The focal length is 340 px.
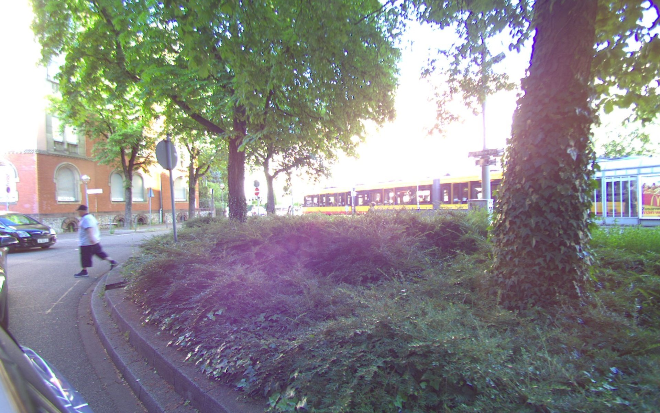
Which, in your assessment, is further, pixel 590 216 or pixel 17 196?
pixel 17 196

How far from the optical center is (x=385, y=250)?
4.76 meters

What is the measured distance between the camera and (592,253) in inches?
116

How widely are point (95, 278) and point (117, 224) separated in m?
23.4

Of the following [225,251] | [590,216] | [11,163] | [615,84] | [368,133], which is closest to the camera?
[590,216]

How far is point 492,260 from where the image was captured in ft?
14.6

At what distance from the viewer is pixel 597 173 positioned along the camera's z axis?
2970 mm

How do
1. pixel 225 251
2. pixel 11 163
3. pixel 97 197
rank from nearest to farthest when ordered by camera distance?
pixel 225 251
pixel 11 163
pixel 97 197

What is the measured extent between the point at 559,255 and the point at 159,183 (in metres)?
34.4

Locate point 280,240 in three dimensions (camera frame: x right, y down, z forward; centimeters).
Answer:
(-69, 53, 530)

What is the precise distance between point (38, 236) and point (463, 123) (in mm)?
16101

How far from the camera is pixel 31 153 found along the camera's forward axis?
71.6 ft

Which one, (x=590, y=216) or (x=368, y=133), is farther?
(x=368, y=133)

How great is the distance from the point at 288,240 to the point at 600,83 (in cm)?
443

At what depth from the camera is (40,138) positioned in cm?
2215

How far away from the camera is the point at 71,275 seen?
26.6 ft

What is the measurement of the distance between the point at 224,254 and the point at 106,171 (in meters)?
27.1

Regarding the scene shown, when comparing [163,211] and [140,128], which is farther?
[163,211]

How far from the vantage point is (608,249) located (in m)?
2.91

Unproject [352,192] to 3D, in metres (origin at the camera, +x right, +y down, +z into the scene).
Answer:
(2.82, -1.30, 35.05)

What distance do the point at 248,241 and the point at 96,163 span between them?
89.5 ft

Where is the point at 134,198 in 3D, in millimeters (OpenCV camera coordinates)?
(-16742, -603, 30178)

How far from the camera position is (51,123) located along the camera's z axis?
23.0 metres
